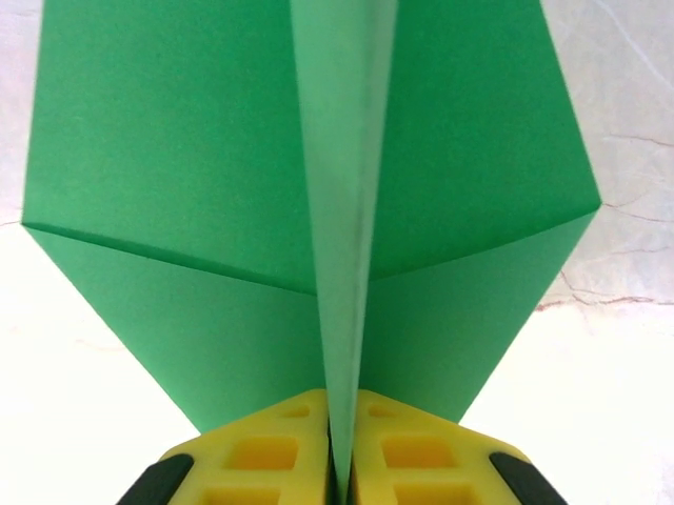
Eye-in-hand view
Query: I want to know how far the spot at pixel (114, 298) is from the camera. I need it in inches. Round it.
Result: 3
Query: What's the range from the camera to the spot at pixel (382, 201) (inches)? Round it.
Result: 3
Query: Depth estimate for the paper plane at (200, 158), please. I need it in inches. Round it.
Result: 3
